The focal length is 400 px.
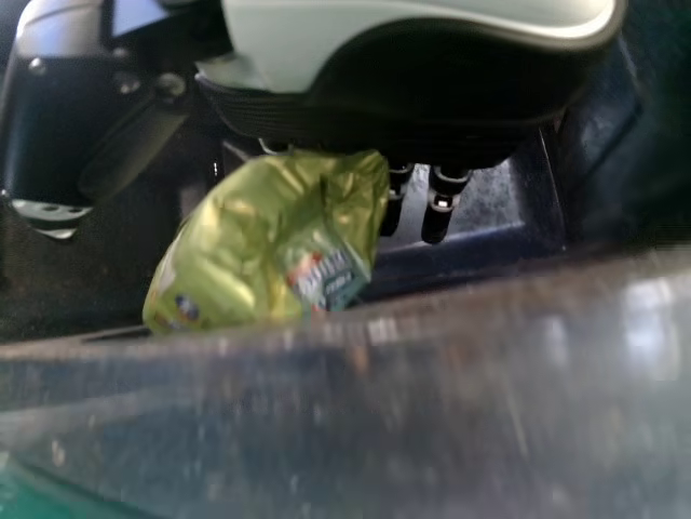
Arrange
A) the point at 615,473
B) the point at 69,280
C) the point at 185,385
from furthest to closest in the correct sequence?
the point at 69,280 > the point at 185,385 > the point at 615,473

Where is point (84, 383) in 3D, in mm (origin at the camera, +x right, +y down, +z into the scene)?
(-67, 30, 76)

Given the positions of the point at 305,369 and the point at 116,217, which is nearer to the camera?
the point at 305,369

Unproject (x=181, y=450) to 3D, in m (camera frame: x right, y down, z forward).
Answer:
(-0.036, 0.036, 0.064)

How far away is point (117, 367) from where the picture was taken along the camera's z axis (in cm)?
7.2

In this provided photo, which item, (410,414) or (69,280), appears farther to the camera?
(69,280)

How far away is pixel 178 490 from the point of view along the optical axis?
64 mm

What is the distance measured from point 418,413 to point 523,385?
0.014 m

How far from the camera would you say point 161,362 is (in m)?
0.067

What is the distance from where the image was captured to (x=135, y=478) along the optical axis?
0.068 metres

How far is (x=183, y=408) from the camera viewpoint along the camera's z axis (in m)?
0.064

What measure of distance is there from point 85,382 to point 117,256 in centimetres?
24.4

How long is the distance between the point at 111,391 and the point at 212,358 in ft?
0.108

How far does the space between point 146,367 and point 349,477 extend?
0.145ft

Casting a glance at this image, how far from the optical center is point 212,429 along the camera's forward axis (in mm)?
62

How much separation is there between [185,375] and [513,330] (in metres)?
0.055

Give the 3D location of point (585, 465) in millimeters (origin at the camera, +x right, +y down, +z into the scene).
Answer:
(26, 26, 42)

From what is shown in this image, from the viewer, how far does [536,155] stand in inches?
12.14

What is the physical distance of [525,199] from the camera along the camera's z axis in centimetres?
31.5

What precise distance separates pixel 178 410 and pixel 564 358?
0.064m

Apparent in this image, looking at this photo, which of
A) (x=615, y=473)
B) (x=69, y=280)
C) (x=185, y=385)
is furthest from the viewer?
(x=69, y=280)

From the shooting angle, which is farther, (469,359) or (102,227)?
(102,227)

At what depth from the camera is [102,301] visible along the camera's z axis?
25.1cm
